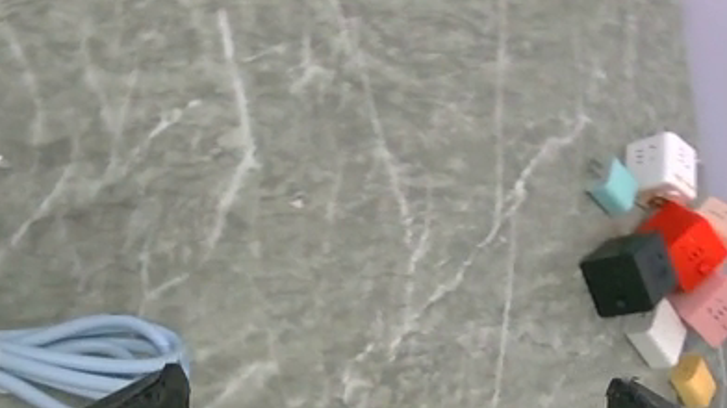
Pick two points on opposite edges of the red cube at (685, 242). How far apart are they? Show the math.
Actual size ~ 8.2 cm
Edge pixels: (660, 208), (709, 275)
Size in the image = sqrt((709 - 660)**2 + (275 - 208)**2) = 83 px
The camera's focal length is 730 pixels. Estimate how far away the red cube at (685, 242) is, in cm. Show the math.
Depth = focal length * actual size / size in the image = 730 * 8.2 / 83 = 72.1 cm
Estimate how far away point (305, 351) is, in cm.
46.6
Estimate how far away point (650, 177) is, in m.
0.72
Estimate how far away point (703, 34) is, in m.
0.91
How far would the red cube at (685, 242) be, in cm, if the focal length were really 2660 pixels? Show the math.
Depth = focal length * actual size / size in the image = 2660 * 8.2 / 83 = 262.8 cm
